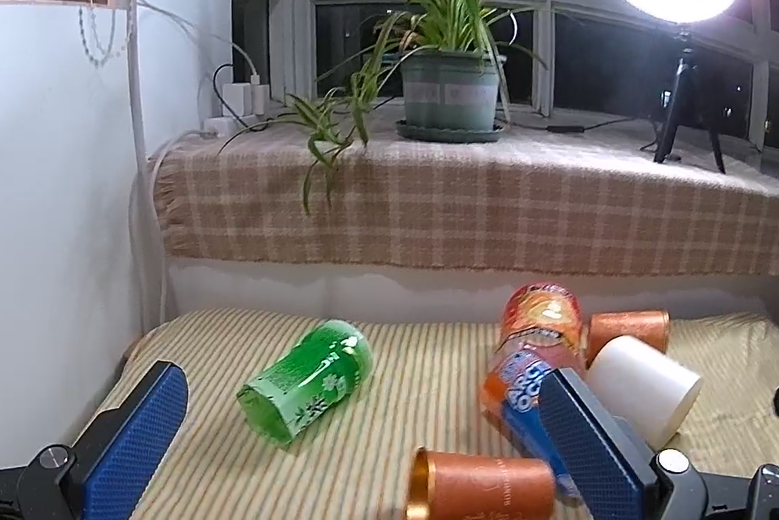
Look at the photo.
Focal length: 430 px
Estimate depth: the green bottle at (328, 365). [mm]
Roughly 341 mm

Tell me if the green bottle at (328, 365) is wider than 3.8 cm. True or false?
True

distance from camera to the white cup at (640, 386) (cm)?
Roughly 28.0 cm

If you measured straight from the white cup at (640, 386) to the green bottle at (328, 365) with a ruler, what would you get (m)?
Roughly 0.262 m

